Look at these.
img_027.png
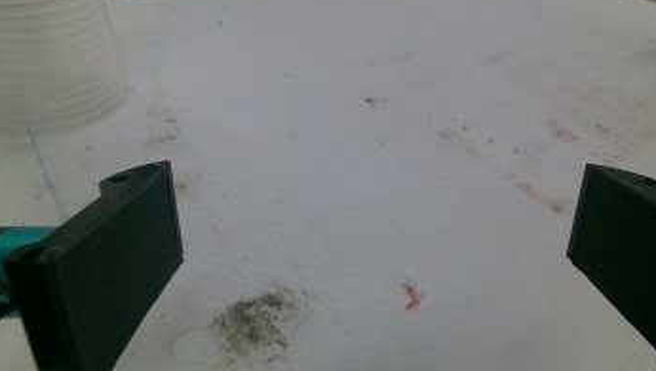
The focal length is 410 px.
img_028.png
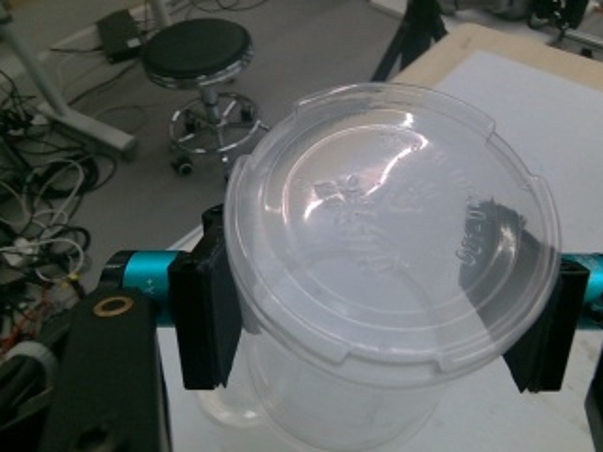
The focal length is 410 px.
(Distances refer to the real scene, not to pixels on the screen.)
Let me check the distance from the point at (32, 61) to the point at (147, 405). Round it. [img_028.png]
71 inches
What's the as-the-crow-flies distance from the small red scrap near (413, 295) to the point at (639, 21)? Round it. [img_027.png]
Estimated: 19 inches.
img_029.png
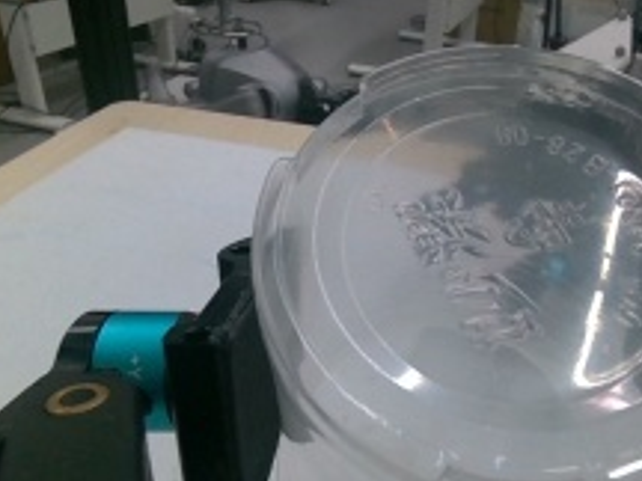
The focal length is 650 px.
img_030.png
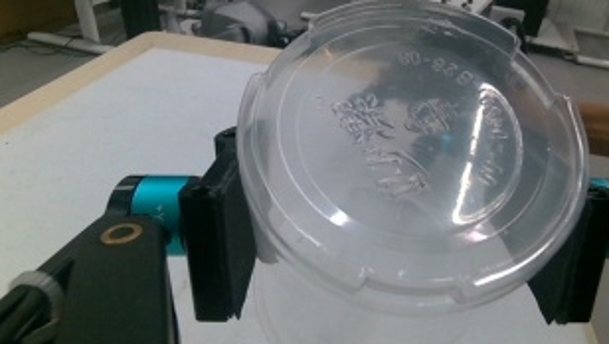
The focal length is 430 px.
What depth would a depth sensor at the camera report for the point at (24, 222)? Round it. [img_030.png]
The point at (24, 222) sits about 13 inches away.
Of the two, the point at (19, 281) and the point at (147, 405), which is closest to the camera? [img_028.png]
The point at (147, 405), it seems.
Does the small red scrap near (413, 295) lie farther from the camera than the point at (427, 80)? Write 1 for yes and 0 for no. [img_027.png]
0
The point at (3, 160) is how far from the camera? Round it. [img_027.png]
Depth: 7 inches.
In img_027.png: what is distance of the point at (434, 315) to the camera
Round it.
Roughly 6 inches.
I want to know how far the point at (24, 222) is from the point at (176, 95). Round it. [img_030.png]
My estimate is 9 inches.
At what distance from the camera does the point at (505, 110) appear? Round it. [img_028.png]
23 inches from the camera.
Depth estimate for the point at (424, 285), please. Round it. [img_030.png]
The depth is 3 inches.
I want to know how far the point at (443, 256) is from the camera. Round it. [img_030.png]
It's 3 inches away.
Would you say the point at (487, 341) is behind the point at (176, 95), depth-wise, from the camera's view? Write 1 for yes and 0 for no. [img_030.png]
0
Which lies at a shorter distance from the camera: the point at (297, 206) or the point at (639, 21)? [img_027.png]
The point at (297, 206) is closer.
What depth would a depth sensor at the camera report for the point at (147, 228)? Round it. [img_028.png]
The depth is 53 inches.
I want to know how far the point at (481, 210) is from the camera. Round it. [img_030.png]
It's about 3 inches away.
